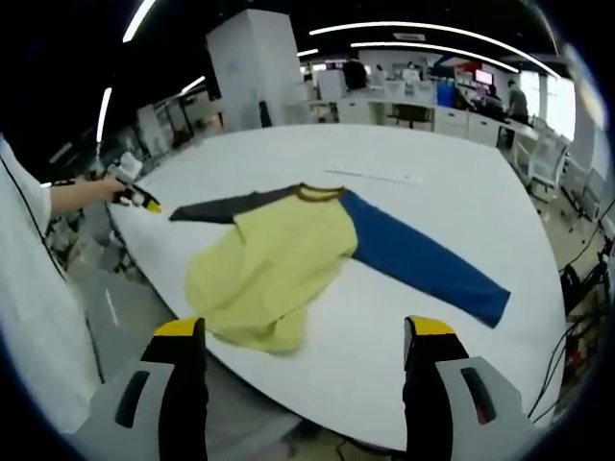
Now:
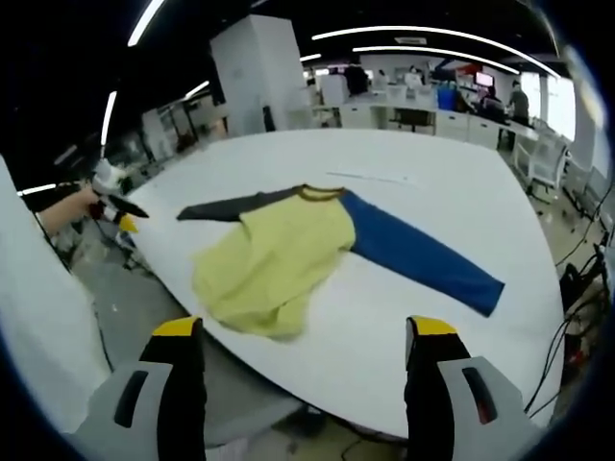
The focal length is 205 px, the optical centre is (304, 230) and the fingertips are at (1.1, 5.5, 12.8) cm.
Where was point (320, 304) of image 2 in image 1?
[320, 317]
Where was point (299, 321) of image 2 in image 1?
[298, 337]
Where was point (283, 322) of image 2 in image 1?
[281, 338]
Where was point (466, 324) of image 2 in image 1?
[471, 334]
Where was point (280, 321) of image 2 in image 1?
[277, 335]
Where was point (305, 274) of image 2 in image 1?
[303, 283]
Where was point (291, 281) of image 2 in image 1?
[289, 290]
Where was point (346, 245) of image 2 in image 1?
[347, 251]
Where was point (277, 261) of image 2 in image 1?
[273, 268]
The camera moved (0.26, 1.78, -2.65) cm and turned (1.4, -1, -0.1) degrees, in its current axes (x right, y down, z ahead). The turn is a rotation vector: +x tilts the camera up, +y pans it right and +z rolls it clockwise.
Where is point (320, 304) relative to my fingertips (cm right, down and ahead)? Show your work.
Match in image 1: (320, 317)
Lens distortion: too large to triangulate
Estimated depth ≈ 31.0 cm
Right of the camera ≈ 2.6 cm
Down from the camera ≈ 11.8 cm
Offset = (right, down, depth) − fingertips = (2.6, 11.8, 31.0) − (1.1, 5.5, 12.8) = (1.5, 6.3, 18.2) cm
Between the fingers? no
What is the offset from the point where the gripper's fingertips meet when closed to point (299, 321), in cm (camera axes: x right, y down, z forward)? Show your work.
Match in image 1: (298, 337)
Lens distortion: too large to triangulate
Estimated depth ≈ 28.4 cm
Right of the camera ≈ -0.6 cm
Down from the camera ≈ 13.6 cm
Offset = (right, down, depth) − fingertips = (-0.6, 13.6, 28.4) − (1.1, 5.5, 12.8) = (-1.7, 8.1, 15.6) cm
Between the fingers? no
